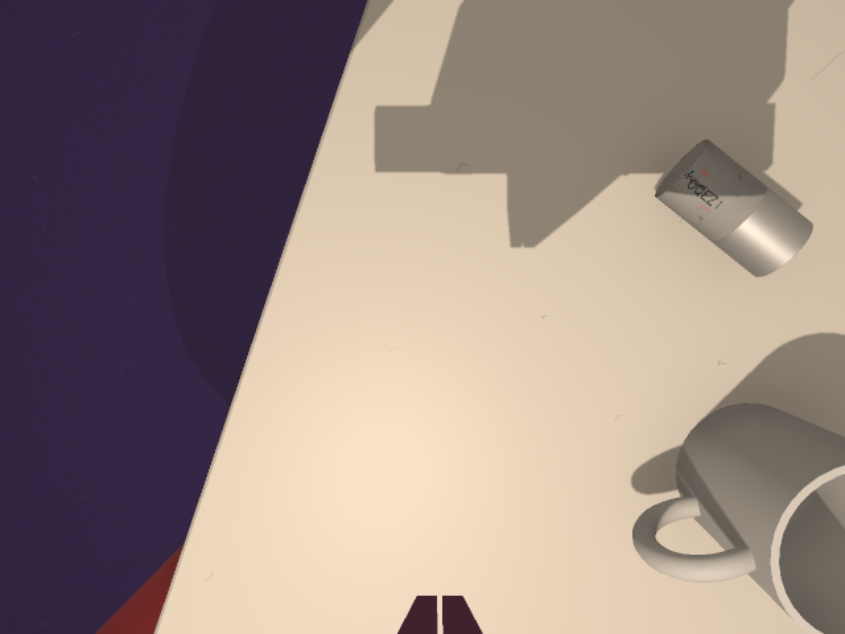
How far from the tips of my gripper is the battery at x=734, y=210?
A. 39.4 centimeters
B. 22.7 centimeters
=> B
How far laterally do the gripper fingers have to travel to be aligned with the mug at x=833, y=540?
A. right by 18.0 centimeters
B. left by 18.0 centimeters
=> A
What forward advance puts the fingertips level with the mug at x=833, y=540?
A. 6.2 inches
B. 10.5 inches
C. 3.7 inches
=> A
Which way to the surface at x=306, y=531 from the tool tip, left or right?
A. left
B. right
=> A
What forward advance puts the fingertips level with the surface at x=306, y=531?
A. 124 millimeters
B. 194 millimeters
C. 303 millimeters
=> B
